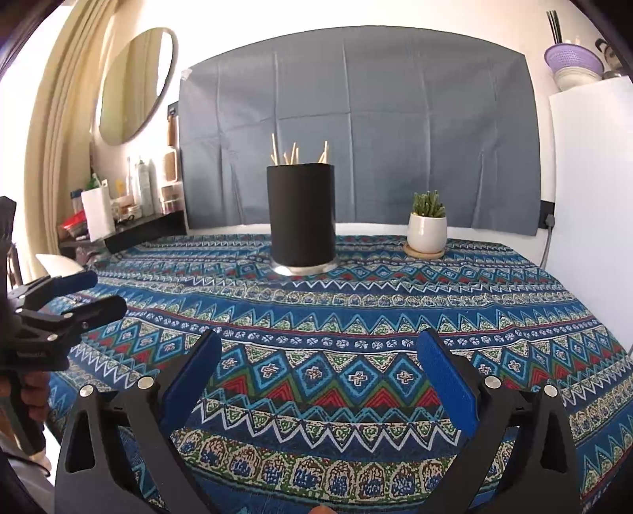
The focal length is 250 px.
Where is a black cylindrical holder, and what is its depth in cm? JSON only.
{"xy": [300, 189], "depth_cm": 33.0}
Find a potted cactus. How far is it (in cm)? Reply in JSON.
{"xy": [427, 220], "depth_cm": 39.0}
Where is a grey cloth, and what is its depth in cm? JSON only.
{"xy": [412, 109], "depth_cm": 50.7}
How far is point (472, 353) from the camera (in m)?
0.177
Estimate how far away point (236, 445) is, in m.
0.113
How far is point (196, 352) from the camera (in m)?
0.084
